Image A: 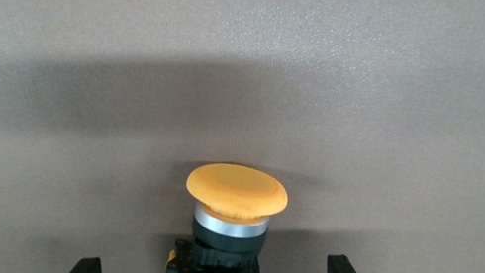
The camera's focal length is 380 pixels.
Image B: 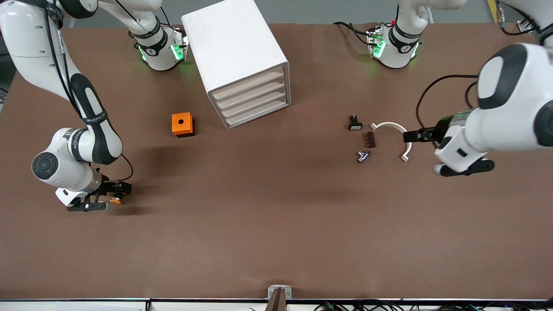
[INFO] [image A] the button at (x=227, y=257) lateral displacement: 0.6 cm to the right.
